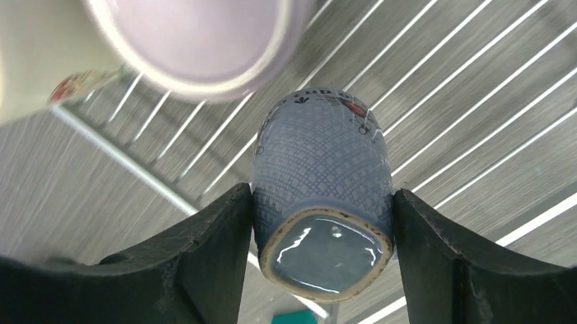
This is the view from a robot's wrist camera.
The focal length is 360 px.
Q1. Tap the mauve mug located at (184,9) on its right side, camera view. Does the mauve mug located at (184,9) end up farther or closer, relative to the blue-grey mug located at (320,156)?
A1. Farther

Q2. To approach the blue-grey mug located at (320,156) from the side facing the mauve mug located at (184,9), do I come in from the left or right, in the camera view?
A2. Left

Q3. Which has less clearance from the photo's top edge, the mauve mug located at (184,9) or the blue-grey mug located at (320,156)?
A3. The mauve mug

